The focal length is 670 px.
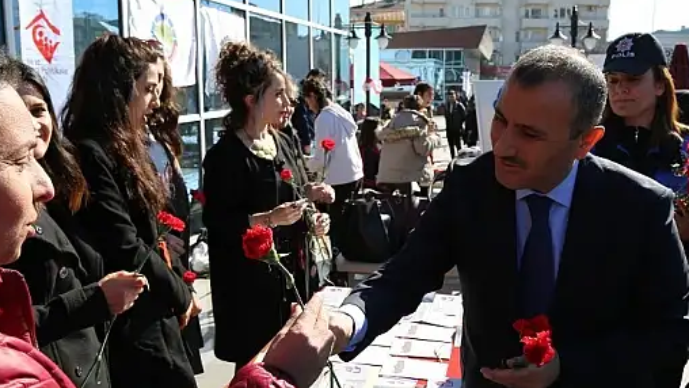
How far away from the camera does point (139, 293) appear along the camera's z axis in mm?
2302

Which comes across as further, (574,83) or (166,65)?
(166,65)

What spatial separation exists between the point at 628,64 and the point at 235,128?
6.20ft

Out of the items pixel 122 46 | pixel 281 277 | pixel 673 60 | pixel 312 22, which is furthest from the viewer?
pixel 312 22

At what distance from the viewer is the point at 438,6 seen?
7590 centimetres

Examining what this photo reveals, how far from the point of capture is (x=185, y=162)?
8.52 m

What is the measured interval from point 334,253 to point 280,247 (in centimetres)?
170

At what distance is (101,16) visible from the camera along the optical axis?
6416 mm

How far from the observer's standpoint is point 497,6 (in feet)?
251

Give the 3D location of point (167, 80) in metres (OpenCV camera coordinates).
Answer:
(-0.84, -0.54, 3.26)

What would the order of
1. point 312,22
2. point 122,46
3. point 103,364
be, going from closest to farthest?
1. point 103,364
2. point 122,46
3. point 312,22

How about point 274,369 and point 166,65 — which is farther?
point 166,65

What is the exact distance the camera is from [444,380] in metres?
2.45

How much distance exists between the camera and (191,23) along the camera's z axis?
8101 mm

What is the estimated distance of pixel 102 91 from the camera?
2.62 m

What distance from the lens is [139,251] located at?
99.1 inches

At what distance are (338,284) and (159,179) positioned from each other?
254 centimetres

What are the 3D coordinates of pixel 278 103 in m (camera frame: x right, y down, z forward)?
(-0.34, -0.47, 3.54)

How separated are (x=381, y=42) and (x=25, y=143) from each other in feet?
65.3

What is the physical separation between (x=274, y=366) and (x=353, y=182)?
579cm

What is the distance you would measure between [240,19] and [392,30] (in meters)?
66.5

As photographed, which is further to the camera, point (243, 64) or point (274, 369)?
point (243, 64)

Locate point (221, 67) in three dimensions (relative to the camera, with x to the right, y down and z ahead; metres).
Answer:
(-0.65, -0.67, 3.60)
